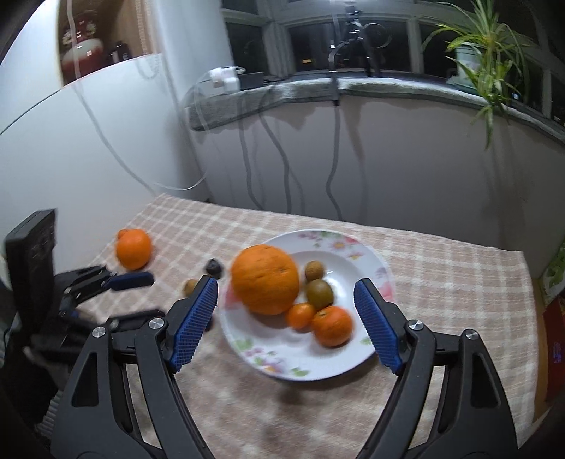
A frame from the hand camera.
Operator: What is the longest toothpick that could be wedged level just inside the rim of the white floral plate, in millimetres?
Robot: 167 mm.
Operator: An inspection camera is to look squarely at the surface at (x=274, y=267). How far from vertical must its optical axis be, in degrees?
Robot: 41 degrees.
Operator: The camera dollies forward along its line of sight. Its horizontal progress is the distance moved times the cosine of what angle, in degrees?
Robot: 40 degrees.
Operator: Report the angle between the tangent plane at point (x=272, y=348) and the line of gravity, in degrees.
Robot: 50 degrees.
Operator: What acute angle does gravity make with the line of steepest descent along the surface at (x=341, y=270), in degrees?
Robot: 58 degrees.
